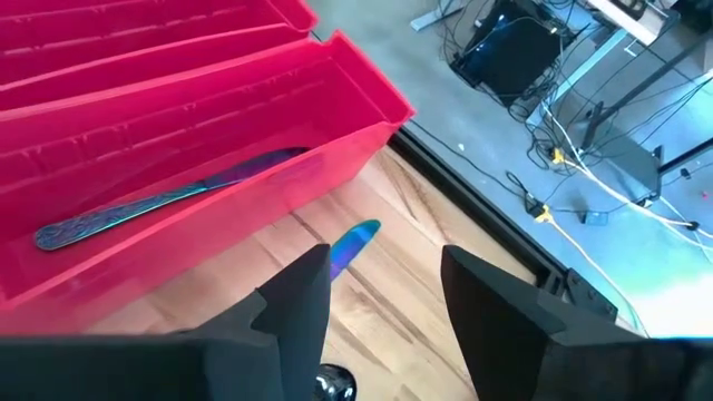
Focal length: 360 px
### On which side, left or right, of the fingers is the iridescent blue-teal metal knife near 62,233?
left

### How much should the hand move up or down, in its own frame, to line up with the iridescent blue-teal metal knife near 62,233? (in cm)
down: 5.6

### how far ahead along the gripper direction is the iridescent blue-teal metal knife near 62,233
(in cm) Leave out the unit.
13.2

